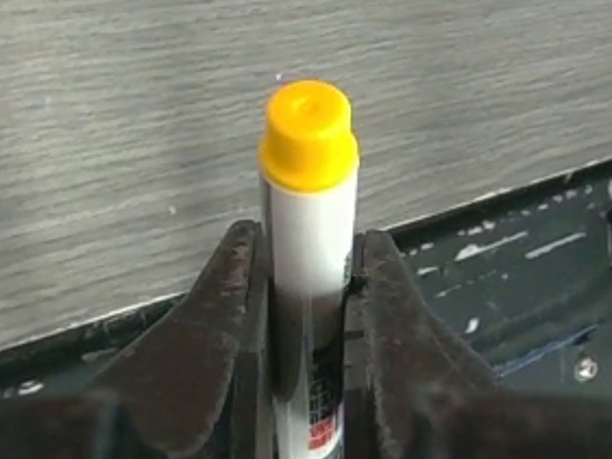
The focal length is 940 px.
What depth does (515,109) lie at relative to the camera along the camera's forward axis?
35.8cm

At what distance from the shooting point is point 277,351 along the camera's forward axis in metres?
0.129

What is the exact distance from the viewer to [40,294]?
0.806ft

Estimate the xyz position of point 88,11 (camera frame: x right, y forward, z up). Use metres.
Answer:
(-0.057, 0.242, 0.057)

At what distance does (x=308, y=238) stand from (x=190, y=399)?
0.098 feet

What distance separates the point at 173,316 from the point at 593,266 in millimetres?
326

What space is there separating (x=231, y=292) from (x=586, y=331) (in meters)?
0.319

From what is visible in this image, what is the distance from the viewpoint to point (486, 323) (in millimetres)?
362

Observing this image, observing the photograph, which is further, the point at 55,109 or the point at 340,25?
the point at 340,25

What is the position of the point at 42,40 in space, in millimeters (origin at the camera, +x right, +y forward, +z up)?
(-66, 235, 48)

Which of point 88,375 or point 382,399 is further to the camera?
point 88,375

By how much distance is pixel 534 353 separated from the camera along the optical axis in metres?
0.383

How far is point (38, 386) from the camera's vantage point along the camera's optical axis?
0.817 feet

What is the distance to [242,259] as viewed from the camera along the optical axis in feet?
0.423

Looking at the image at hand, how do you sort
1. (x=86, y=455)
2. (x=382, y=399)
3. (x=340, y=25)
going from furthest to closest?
(x=340, y=25) > (x=382, y=399) > (x=86, y=455)

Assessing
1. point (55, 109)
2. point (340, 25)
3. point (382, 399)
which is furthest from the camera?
point (340, 25)

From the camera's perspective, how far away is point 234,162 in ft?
0.913

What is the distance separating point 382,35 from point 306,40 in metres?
0.033

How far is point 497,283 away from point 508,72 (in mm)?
81

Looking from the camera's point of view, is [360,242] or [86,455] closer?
[86,455]

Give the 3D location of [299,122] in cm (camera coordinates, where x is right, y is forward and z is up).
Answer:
(-0.1, 9.8, 1.1)

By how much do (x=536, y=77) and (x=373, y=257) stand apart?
0.254 metres

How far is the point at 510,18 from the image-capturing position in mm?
349
